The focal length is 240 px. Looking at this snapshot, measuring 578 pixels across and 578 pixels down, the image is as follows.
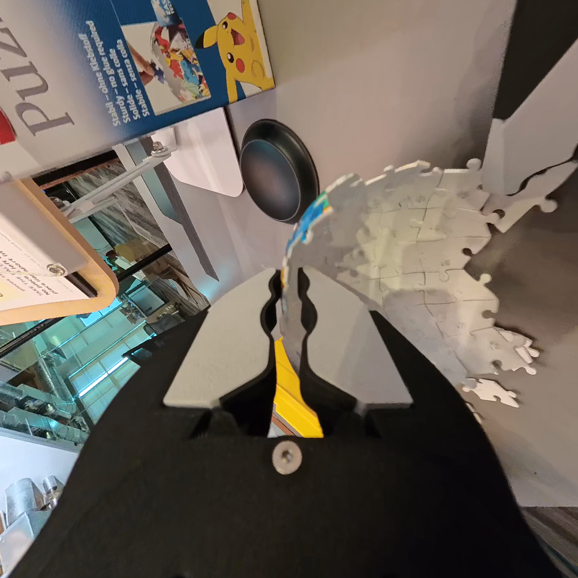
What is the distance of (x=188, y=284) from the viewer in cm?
378.1

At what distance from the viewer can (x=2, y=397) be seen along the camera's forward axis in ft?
11.044

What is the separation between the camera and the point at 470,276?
159 millimetres

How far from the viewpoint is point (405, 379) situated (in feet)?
0.225

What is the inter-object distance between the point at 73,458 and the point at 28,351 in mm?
2007

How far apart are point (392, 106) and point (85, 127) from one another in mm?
151

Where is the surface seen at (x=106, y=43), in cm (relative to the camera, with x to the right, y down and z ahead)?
(-7.7, -10.4, 10.3)

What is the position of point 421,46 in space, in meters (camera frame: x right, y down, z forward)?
(0.061, -0.112, 0.112)

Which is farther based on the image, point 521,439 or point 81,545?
point 521,439

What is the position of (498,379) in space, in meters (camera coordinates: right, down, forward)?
(0.175, 0.076, 0.203)

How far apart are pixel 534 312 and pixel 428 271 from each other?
0.211 feet

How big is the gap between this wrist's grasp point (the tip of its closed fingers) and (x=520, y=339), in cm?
16.6

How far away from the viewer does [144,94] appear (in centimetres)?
11.7

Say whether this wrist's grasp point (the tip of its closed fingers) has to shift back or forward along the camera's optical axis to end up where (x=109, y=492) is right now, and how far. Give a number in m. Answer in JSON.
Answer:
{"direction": "back", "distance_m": 0.098}

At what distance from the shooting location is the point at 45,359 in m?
4.644

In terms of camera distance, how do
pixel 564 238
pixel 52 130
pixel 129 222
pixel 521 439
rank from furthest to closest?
1. pixel 129 222
2. pixel 521 439
3. pixel 564 238
4. pixel 52 130

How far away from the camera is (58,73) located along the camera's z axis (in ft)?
0.314

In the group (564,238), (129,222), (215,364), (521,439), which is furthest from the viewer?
(129,222)

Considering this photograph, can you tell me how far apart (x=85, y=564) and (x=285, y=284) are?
0.097 m

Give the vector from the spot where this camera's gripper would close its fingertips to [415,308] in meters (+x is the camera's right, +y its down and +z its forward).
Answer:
(0.095, 0.025, 0.040)

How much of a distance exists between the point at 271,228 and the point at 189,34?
170 millimetres

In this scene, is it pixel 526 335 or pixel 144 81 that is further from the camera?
pixel 526 335

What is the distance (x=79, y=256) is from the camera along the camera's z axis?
0.207m

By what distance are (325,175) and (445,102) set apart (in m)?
0.084

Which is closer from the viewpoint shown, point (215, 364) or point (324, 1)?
point (215, 364)

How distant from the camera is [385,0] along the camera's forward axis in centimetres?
11.0

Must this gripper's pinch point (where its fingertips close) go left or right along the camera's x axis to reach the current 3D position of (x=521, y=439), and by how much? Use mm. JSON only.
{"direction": "right", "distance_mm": 220}
